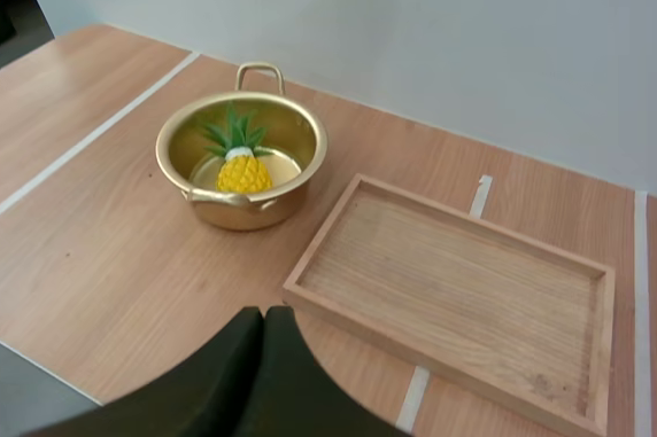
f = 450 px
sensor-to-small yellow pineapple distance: 438 millimetres
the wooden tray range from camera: 399 millimetres
